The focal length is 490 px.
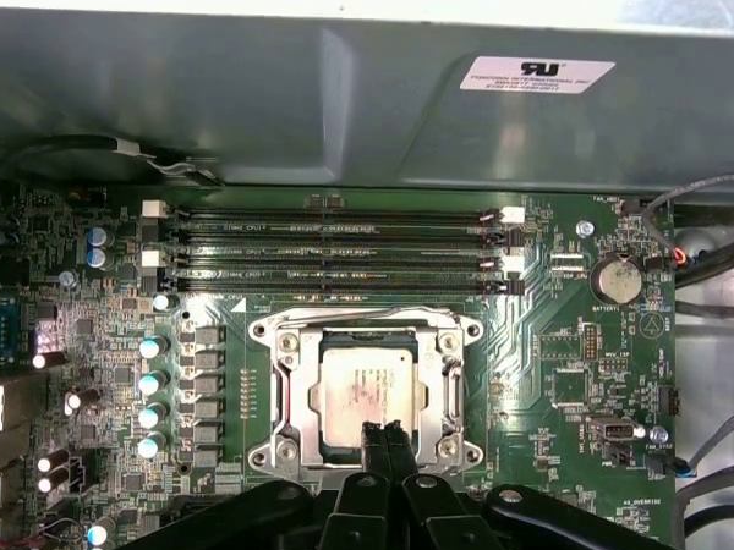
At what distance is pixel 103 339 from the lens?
0.208 meters

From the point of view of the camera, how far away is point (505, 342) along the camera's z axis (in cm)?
22.1

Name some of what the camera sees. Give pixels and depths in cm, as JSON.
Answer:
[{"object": "coin battery", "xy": [614, 278], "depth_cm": 21.9}, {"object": "cpu", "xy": [359, 389], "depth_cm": 20.7}]

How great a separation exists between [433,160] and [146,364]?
149 mm

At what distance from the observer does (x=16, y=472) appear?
198 millimetres

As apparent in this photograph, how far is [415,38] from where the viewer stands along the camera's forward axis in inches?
3.73

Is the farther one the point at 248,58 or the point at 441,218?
the point at 441,218

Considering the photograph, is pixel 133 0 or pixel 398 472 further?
pixel 398 472

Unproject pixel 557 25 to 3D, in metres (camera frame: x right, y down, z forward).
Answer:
(0.027, -0.035, 0.069)

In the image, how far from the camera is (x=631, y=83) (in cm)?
11.4

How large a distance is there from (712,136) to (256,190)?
16.9 cm

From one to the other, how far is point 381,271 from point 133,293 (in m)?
0.109

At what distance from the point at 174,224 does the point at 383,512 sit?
0.505 feet

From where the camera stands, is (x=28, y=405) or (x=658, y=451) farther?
(x=658, y=451)

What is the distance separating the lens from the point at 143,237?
0.634 feet

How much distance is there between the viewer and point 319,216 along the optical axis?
0.706 feet

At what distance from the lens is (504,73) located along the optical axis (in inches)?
4.31

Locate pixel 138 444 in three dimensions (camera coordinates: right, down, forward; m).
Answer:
(-0.096, 0.071, 0.200)
